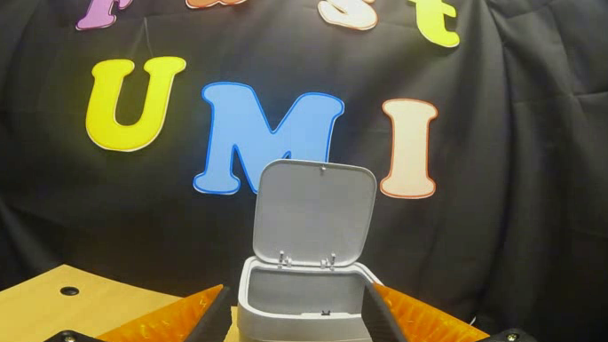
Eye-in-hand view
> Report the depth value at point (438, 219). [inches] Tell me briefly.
The range from the camera to point (438, 219) is 28.2 inches.
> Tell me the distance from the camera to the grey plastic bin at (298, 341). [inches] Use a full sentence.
Measured from the camera, the grey plastic bin at (298, 341) is 10.4 inches away.
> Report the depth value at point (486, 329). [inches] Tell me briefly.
Judging by eye, point (486, 329) is 24.7 inches from the camera.
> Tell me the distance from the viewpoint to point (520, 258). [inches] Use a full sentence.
Relative to the camera, point (520, 258) sits at a depth of 24.2 inches.
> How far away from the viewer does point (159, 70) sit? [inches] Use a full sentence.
From where the picture was taken, point (159, 70) is about 25.3 inches away.
